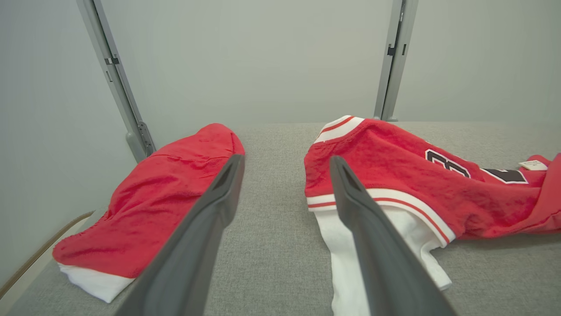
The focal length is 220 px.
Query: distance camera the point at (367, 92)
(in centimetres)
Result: About 80 cm.
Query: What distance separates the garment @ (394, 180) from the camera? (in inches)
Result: About 8 in.
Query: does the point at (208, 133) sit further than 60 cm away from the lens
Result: No.
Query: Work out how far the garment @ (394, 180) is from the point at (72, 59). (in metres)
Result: About 0.82 m.
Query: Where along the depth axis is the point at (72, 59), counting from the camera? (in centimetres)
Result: About 56 cm.
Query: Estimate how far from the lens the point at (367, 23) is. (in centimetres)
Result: About 69 cm.
